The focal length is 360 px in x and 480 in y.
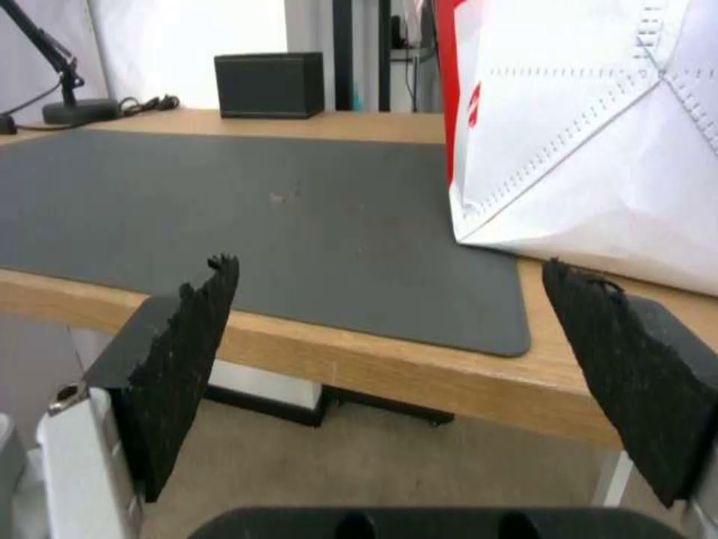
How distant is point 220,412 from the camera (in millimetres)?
1296

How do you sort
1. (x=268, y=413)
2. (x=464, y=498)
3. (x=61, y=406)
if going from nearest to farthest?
1. (x=61, y=406)
2. (x=464, y=498)
3. (x=268, y=413)

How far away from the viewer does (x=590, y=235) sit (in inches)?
8.82

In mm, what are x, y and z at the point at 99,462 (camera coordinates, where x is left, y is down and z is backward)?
(44, 24, -60)

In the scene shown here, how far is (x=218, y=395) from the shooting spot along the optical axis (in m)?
1.310

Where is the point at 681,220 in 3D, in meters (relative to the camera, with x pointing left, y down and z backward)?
(-0.176, -0.020, -0.201)

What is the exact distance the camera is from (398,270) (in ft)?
0.842

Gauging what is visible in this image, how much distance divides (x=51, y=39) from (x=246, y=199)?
0.763 m

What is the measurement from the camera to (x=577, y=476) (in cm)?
107.0

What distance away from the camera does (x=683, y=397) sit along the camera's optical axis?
74 millimetres

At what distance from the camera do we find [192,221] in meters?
0.346

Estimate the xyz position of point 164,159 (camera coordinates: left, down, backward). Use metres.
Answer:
(0.285, -0.118, -0.518)

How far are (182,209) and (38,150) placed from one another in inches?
16.28

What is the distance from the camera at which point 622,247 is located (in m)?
0.217

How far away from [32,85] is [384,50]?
112.0cm

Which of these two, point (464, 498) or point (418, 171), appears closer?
point (418, 171)

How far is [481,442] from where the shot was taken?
1168mm

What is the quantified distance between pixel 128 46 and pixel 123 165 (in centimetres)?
61.3

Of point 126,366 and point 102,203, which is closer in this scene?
point 126,366

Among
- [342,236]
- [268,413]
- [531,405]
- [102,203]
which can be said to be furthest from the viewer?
[268,413]

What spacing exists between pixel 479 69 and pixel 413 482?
1.009 meters

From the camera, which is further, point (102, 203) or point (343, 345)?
point (102, 203)

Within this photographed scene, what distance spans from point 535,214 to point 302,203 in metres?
0.217
